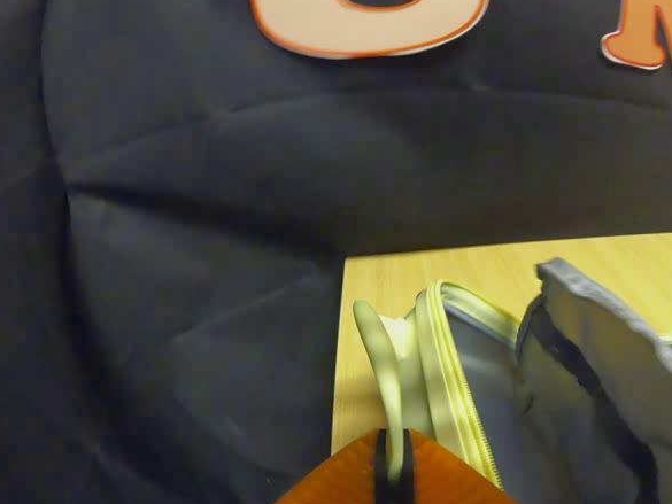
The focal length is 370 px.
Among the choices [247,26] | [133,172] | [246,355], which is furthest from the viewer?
[246,355]

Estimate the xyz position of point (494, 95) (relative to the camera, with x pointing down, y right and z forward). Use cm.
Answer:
(-25.7, 21.1, 44.0)

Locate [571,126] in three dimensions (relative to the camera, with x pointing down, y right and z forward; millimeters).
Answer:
(-227, 340, 440)

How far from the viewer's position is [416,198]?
1.918 ft

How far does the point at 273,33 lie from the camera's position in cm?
40.2

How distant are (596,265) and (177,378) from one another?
0.85 metres

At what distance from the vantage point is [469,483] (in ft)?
0.28

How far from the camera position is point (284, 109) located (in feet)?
1.59

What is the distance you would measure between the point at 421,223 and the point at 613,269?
379 millimetres

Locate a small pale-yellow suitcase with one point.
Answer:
(636, 417)

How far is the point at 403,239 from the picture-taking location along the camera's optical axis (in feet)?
2.14

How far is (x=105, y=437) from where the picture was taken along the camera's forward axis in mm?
472

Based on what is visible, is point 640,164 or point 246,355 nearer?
point 640,164

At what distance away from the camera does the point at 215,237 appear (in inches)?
24.53

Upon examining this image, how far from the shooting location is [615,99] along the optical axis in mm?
375

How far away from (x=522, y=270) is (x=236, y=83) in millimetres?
572

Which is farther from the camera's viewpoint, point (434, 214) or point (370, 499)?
point (434, 214)

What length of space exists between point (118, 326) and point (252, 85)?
49.5 centimetres
